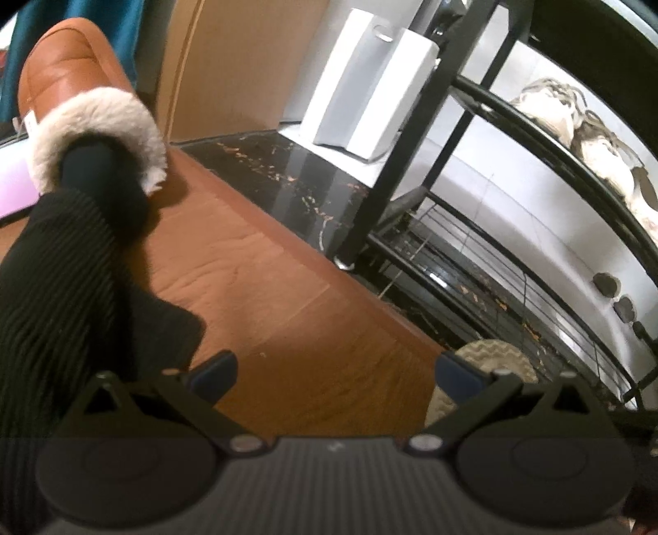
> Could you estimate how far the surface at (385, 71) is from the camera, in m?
0.532
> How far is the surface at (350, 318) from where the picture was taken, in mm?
313
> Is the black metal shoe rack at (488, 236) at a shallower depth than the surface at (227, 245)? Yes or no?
no
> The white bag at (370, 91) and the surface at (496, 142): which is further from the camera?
surface at (496, 142)
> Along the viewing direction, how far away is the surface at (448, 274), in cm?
46.7
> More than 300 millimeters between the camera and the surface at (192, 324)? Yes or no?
no
